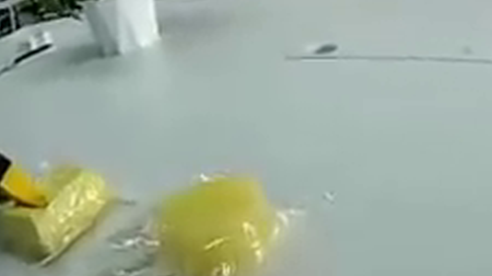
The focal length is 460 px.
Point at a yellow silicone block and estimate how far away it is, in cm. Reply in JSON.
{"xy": [217, 231], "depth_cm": 28.5}
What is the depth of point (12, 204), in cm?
34.9
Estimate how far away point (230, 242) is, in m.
0.283
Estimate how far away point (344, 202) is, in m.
0.352
